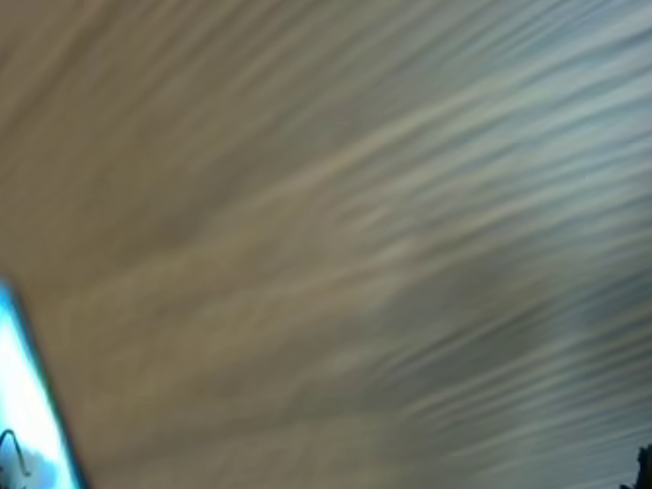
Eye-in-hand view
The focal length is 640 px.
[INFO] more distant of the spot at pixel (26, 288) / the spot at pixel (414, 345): the spot at pixel (26, 288)
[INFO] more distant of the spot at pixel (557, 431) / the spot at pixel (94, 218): the spot at pixel (94, 218)
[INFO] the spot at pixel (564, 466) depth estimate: 0.207 m
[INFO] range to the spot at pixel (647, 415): 0.194 m
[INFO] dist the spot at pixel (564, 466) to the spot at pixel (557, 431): 0.012 m
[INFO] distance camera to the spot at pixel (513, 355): 0.210 m
